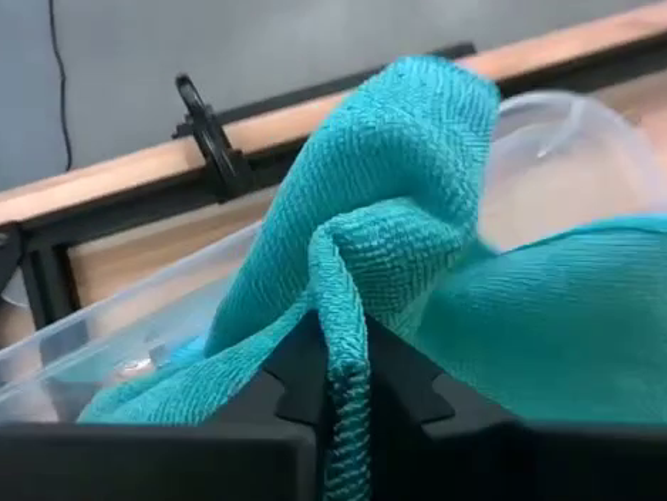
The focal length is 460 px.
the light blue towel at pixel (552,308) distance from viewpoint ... 5.5 in
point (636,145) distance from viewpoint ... 12.0 in
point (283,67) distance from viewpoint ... 46.5 in
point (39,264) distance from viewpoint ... 9.8 in
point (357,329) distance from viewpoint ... 3.5 in
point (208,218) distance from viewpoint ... 10.8 in
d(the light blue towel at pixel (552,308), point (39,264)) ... 10.1 in
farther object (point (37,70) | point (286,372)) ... point (37,70)
